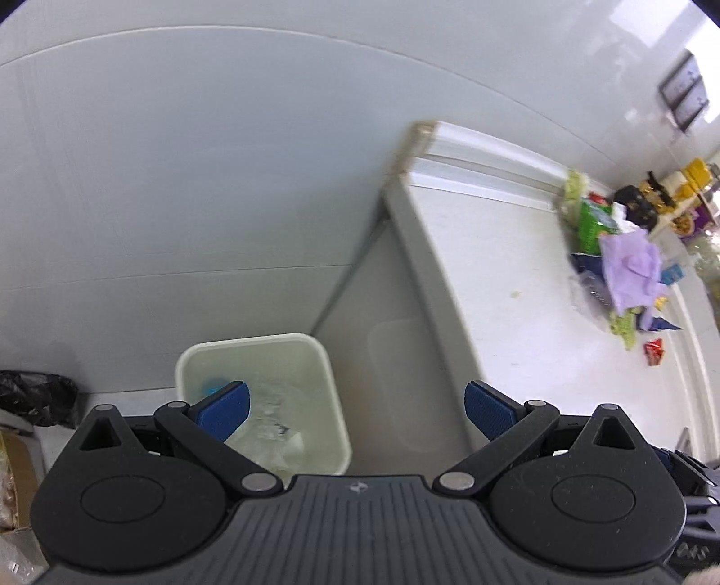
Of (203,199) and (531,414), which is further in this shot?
(203,199)

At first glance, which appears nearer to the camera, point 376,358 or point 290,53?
point 290,53

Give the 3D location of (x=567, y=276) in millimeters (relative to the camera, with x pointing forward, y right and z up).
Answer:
(325, 239, 32)

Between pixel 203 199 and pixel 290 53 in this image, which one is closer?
pixel 290 53

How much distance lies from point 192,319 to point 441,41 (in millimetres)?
455

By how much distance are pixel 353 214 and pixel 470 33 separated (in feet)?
0.713

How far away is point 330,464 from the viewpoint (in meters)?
0.437

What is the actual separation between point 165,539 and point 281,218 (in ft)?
1.007

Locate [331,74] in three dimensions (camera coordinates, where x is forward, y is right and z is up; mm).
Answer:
(187, -19, 158)

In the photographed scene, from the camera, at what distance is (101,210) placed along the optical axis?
216mm

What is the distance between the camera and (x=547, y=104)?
0.796 feet

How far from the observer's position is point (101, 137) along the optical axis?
15.9 centimetres

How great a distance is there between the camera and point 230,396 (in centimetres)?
11.2

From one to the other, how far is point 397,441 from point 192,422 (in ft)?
1.106

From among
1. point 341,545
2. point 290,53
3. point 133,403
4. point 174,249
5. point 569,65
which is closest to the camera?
point 341,545

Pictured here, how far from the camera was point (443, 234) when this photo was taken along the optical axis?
26.7 centimetres

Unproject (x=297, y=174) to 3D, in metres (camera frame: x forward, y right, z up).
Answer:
(0.268, -0.054, 0.112)

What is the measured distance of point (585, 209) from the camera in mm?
324

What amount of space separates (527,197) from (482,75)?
19.5 cm

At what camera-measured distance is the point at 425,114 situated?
0.786 feet

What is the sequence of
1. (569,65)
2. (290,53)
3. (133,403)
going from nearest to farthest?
(290,53), (569,65), (133,403)

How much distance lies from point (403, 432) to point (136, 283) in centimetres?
35.9

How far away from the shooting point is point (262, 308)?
18.84 inches
